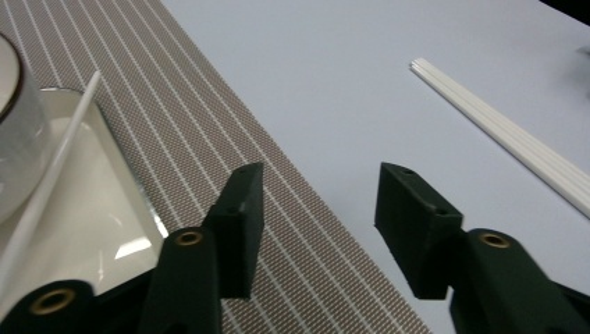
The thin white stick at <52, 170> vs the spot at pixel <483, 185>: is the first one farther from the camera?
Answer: No.
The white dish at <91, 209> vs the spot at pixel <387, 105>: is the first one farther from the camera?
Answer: No.
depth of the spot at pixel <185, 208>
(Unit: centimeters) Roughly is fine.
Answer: 17 cm or so.
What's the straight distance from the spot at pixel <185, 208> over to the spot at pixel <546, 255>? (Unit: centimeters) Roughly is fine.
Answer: It comes to 22 cm.
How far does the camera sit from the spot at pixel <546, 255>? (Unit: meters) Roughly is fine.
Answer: Depth: 0.19 m.
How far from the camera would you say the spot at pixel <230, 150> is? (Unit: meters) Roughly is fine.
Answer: The camera is 0.19 m from the spot at pixel <230, 150>.
